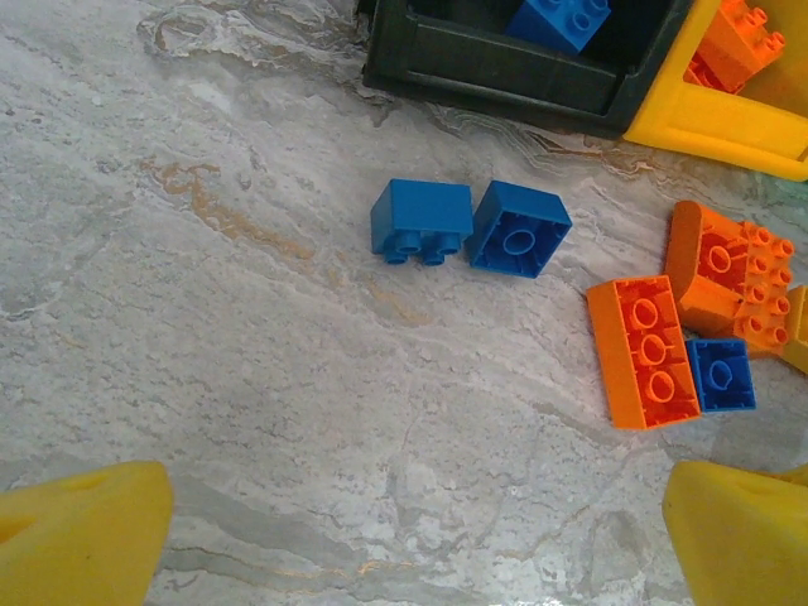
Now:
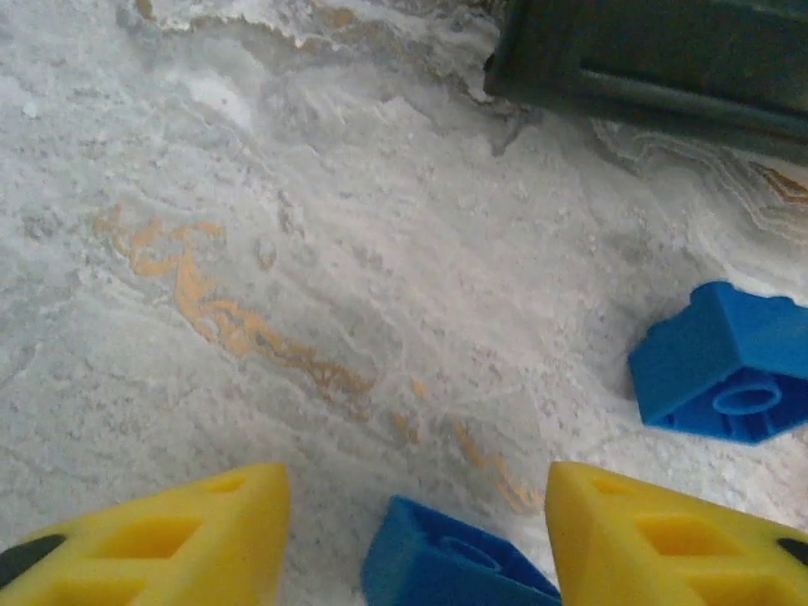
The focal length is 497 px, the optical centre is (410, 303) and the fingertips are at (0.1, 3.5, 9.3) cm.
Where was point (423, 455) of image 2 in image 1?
[347, 293]
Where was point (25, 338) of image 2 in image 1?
[103, 229]
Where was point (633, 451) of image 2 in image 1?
[471, 290]
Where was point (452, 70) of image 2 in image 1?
[346, 79]
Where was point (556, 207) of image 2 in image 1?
[413, 155]
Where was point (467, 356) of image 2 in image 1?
[368, 238]
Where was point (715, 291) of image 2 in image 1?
[494, 183]
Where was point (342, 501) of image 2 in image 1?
[301, 319]
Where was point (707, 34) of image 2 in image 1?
[470, 54]
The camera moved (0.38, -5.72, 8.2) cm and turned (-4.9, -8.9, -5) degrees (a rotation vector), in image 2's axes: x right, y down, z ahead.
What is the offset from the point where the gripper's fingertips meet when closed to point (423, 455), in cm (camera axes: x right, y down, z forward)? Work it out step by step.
In image 1: (347, 293)
Lens distortion: small
With the camera's turn undone = (347, 293) rotated by (4.9, 8.9, 5) degrees = (427, 248)
Parallax in y = 248 - 455 = -207 px
Pixels from centre = 248 - 303 = -55 px
Depth = (focal length × move down - pixels from centre × move ahead) / parallax = (497 × (-5.72) - (-55) × 8.2) / (-207) = (-2842.84 - (-451)) / (-207) = -2391.84 / (-207) = 11.6 cm
Right of the camera = (x - centre x) × depth / focal length = (423 - 410) × 11.6 / 497 = 0.3 cm
Down from the camera = (y - centre y) × depth / focal length = (455 - 303) × 11.6 / 497 = 3.5 cm
From the fingertips = (right, down, depth) - fingertips = (0.3, 3.5, 11.6) - (0.1, 3.5, 9.3) = (0.2, 0.0, 2.3) cm
Is that point where the fingertips would close? no
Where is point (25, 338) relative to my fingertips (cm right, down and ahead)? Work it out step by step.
In image 1: (103, 229)
Lens distortion: small
With the camera's turn undone = (103, 229) rotated by (4.9, 8.9, 5) degrees = (205, 170)
Parallax in x = 205 - 25 = 180 px
Pixels from centre = 205 - 410 = -205 px
Depth = (focal length × move right - pixels from centre × move ahead) / parallax = (497 × 0.38 - (-205) × 8.2) / 180 = (188.86 - (-1681)) / 180 = 1869.86 / 180 = 10.4 cm
Right of the camera = (x - centre x) × depth / focal length = (25 - 410) × 10.4 / 497 = -8.1 cm
Down from the camera = (y - centre y) × depth / focal length = (338 - 303) × 10.4 / 497 = 0.7 cm
From the fingertips = (right, down, depth) - fingertips = (-8.1, 0.7, 10.4) - (0.1, 3.5, 9.3) = (-8.2, -2.8, 1.1) cm
Is that point where the fingertips would close? no
